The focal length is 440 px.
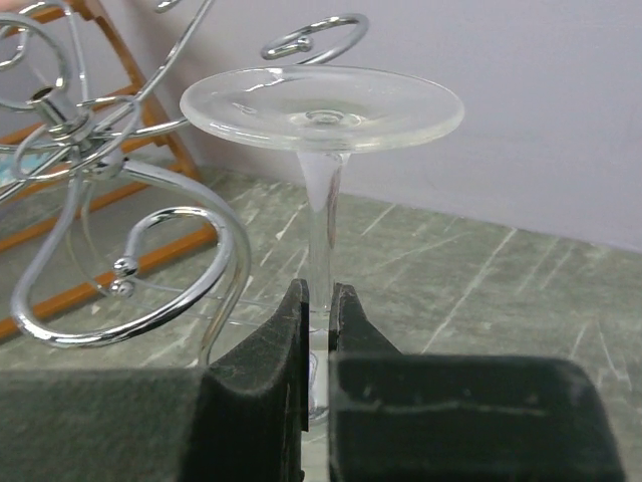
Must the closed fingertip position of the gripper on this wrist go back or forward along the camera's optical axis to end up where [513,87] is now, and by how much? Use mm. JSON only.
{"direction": "forward", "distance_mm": 223}

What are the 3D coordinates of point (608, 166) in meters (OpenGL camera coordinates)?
(0.265, 0.069, -0.383)

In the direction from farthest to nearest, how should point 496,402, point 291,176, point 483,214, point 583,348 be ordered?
1. point 291,176
2. point 483,214
3. point 583,348
4. point 496,402

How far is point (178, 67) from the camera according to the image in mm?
569

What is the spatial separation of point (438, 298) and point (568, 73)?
24.1 centimetres

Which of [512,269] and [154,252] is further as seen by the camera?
[154,252]

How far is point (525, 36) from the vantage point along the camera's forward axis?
33.4 cm

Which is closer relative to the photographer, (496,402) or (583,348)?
(496,402)

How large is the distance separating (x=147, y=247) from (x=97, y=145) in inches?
17.52

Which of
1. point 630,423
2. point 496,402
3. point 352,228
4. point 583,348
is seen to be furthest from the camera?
point 352,228

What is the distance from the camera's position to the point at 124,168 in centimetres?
20.4

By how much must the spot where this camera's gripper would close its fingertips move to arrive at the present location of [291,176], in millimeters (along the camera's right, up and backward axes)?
(-44, 111, -477)

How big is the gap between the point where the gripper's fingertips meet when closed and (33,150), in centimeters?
14.0

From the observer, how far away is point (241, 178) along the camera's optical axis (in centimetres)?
66.5

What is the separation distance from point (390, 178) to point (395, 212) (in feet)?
0.145

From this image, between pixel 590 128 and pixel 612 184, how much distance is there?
6.8cm

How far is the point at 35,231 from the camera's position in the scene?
26.52 inches

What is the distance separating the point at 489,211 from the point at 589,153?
0.132 meters

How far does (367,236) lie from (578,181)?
23.7 cm

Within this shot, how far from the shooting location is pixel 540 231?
478 mm

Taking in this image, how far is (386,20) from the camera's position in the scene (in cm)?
38.1

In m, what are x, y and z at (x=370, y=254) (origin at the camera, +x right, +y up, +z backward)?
(0.060, -0.016, -0.517)

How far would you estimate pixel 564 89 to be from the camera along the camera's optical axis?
13.80 inches

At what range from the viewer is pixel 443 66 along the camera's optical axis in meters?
0.389

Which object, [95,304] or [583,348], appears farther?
[95,304]

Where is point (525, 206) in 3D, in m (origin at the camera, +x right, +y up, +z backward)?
(0.224, 0.038, -0.464)

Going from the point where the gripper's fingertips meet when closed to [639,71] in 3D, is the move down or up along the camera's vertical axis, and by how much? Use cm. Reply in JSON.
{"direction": "up", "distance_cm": 14.5}
